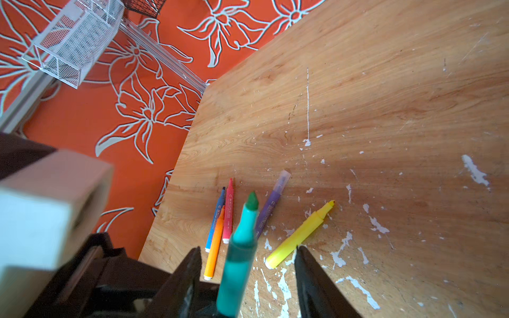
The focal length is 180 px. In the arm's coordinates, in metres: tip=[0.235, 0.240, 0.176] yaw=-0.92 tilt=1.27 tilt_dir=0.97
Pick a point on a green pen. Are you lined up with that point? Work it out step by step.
Green pen: pixel (241, 253)
Spot straight below the gripper: (246, 255)
Offset right in the picture ≈ 0.001 m
Offset up in the picture ≈ 0.000 m
Picture right, in the arm's axes = (cos(yaw), sin(yaw)) = (cos(-0.92), sin(-0.92)) = (0.606, -0.796)
Picture up, in the arm's axes = (-sin(yaw), cos(yaw)) = (0.796, 0.606)
Move = offset right × picture right + offset up × picture up = 0.001 × (0.606, -0.796) + 0.000 × (0.796, 0.606) = (0.001, -0.001) m
Goal = tip + move = (0.235, 0.240) + (0.001, -0.001) = (0.236, 0.239) m
Length of the move = √(0.001² + (-0.001)²) = 0.001 m
Lined up (within 0.02 m)? 0.001 < 0.02, so yes
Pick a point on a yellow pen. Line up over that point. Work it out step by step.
Yellow pen: pixel (311, 223)
Spot straight below the gripper: (246, 255)
Offset right in the picture ≈ -0.030 m, ignoring height (the point only appears right of the landing spot because of the viewpoint)
Offset up in the picture ≈ 0.056 m
Picture right, in the arm's axes = (cos(yaw), sin(yaw)) = (cos(-0.92), sin(-0.92)) = (0.606, -0.796)
Picture up, in the arm's axes = (-sin(yaw), cos(yaw)) = (0.796, 0.606)
Move = offset right × picture right + offset up × picture up = -0.030 × (0.606, -0.796) + 0.056 × (0.796, 0.606) = (0.026, 0.058) m
Goal = tip + move = (0.235, 0.240) + (0.026, 0.058) = (0.261, 0.298) m
Length of the move = √(0.026² + 0.058²) = 0.064 m
Already lined up (within 0.02 m)? 0.064 ≥ 0.02, so no
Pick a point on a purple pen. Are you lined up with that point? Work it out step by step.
Purple pen: pixel (285, 175)
Spot straight below the gripper: (246, 255)
Offset right in the picture ≈ -0.057 m, ignoring height (the point only appears right of the landing spot because of the viewpoint)
Offset up in the picture ≈ 0.134 m
Picture right, in the arm's axes = (cos(yaw), sin(yaw)) = (cos(-0.92), sin(-0.92)) = (0.606, -0.796)
Picture up, in the arm's axes = (-sin(yaw), cos(yaw)) = (0.796, 0.606)
Move = offset right × picture right + offset up × picture up = -0.057 × (0.606, -0.796) + 0.134 × (0.796, 0.606) = (0.072, 0.127) m
Goal = tip + move = (0.235, 0.240) + (0.072, 0.127) = (0.307, 0.367) m
Length of the move = √(0.072² + 0.127²) = 0.146 m
Lined up (within 0.02 m)? 0.146 ≥ 0.02, so no
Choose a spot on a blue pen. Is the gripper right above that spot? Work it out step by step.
Blue pen: pixel (221, 197)
Spot straight below the gripper: (246, 255)
Offset right in the picture ≈ -0.220 m
Offset up in the picture ≈ 0.154 m
Picture right, in the arm's axes = (cos(yaw), sin(yaw)) = (cos(-0.92), sin(-0.92)) = (0.606, -0.796)
Picture up, in the arm's axes = (-sin(yaw), cos(yaw)) = (0.796, 0.606)
Move = offset right × picture right + offset up × picture up = -0.220 × (0.606, -0.796) + 0.154 × (0.796, 0.606) = (-0.011, 0.268) m
Goal = tip + move = (0.235, 0.240) + (-0.011, 0.268) = (0.224, 0.508) m
Length of the move = √((-0.011)² + 0.268²) = 0.268 m
Lined up (within 0.02 m)? 0.268 ≥ 0.02, so no
